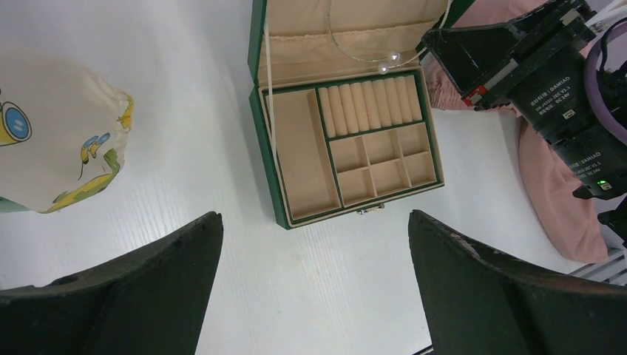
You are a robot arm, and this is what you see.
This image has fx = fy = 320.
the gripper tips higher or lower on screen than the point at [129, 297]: higher
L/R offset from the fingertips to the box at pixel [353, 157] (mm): right by 48
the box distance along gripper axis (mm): 198
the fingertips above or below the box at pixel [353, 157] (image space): below
